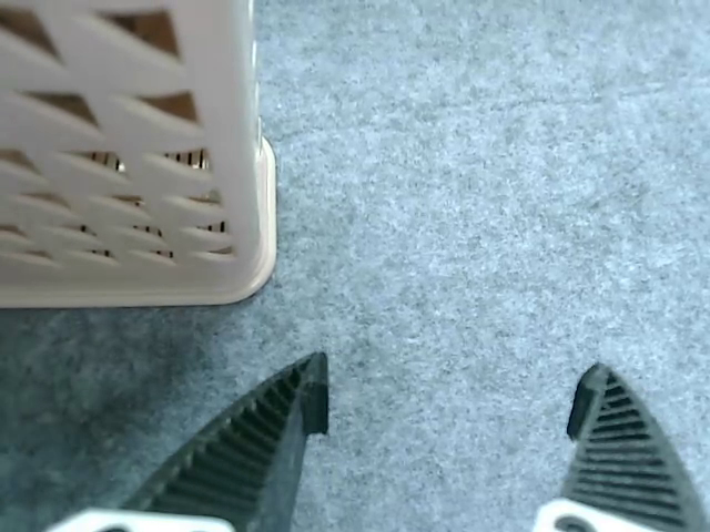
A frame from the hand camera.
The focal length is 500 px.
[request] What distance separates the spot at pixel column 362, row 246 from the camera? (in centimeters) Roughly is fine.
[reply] 18 cm
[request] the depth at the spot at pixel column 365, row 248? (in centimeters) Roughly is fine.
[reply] 18 cm
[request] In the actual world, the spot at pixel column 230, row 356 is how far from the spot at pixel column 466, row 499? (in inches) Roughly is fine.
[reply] 3 in
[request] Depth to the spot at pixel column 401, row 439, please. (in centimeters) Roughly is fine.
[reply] 16 cm
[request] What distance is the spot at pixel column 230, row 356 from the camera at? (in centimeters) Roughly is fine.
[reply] 16 cm
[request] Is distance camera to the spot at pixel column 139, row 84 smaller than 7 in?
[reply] yes
